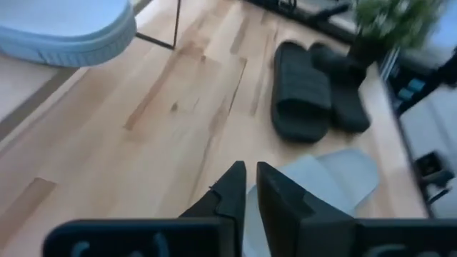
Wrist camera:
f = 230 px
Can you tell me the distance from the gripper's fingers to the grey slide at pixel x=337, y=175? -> Distance is 28.7 cm.
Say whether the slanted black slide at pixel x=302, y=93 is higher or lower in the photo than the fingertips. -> The slanted black slide at pixel x=302, y=93 is higher in the photo.
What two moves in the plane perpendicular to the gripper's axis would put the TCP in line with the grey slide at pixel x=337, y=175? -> Move the gripper 15.0 cm right and 12.7 cm down.
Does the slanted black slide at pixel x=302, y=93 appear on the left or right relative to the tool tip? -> Looks like right.
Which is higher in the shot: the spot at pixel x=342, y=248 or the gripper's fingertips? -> The gripper's fingertips are higher in the shot.
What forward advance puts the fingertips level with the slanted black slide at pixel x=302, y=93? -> I'd say 30.2 cm.
